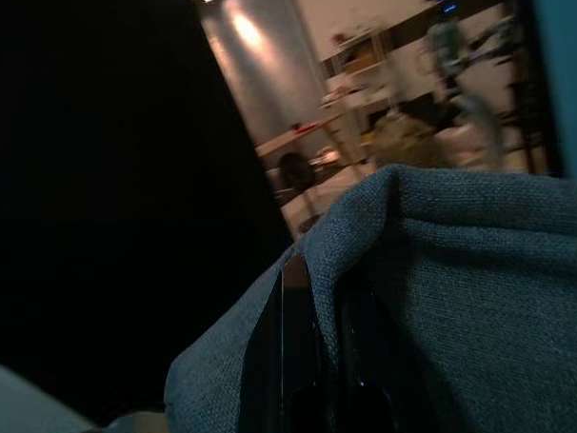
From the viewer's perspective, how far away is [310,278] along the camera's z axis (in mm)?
89

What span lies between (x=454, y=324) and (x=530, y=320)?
1.6cm

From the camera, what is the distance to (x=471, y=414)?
8.6 centimetres

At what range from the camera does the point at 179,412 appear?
0.100 m

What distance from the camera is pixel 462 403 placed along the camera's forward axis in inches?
3.45

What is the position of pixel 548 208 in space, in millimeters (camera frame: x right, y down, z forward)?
(62, -2, 94)

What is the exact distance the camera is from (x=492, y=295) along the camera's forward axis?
3.68 inches

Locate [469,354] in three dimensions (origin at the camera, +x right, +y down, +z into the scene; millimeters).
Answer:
(41, 32, 89)

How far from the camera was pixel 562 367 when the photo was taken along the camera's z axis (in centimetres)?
8.5

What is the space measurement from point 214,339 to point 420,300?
60 millimetres

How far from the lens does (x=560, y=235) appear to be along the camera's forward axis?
0.094 m

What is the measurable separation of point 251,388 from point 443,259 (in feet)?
0.191

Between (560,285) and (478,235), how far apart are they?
0.070ft

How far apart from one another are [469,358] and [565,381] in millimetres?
19

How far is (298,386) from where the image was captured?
66 millimetres

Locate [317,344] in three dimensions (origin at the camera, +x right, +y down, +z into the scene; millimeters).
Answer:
(5, 24, 74)

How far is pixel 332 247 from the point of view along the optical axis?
89mm

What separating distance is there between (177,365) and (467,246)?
0.292ft
